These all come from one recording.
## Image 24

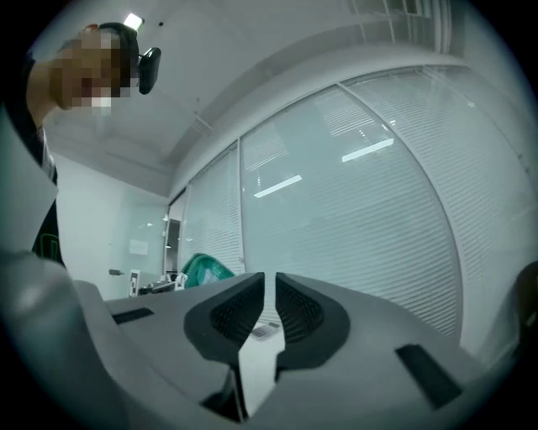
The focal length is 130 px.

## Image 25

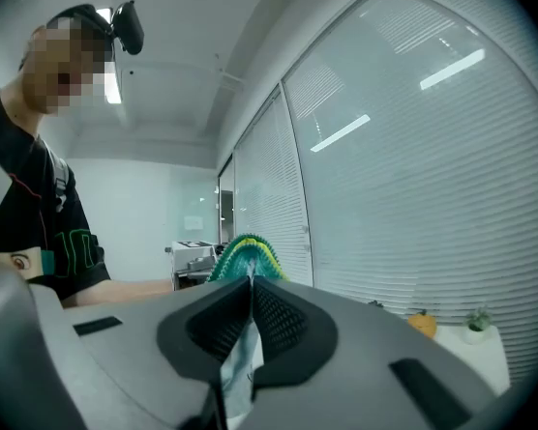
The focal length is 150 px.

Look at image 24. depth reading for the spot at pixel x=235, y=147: 125.1 centimetres
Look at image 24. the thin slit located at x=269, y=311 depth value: 60.0 centimetres
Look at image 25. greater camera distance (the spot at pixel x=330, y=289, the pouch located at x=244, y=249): the spot at pixel x=330, y=289
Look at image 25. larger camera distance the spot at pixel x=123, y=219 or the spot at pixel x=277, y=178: the spot at pixel x=123, y=219
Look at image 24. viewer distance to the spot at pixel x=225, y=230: 95.4 centimetres
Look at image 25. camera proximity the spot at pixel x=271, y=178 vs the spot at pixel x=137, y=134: the spot at pixel x=271, y=178
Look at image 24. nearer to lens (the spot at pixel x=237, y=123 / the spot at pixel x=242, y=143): the spot at pixel x=242, y=143
